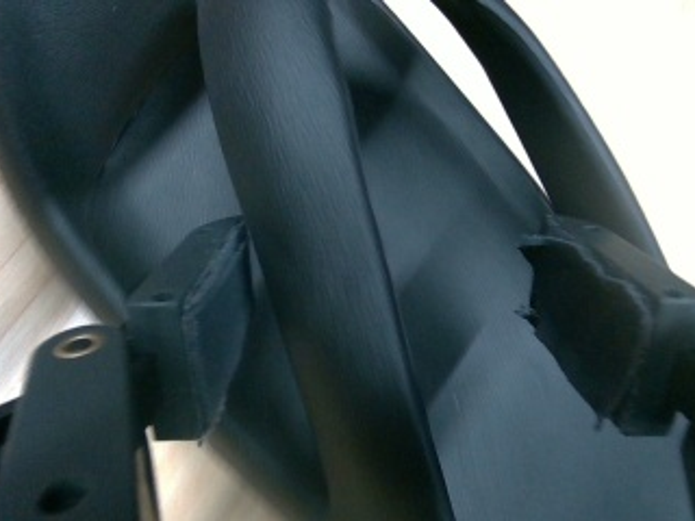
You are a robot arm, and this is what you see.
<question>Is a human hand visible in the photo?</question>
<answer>No, none is visible.</answer>
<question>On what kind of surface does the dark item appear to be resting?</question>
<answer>It appears to be resting on a pale, light-coloured surface.</answer>
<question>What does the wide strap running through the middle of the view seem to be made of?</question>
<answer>It seems to be made of a smooth rubber-like or leather-like material with a fine grain.</answer>
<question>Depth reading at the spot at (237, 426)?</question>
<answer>10.6 centimetres or so.</answer>
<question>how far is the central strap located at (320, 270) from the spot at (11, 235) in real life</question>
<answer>It comes to 9.6 centimetres.</answer>
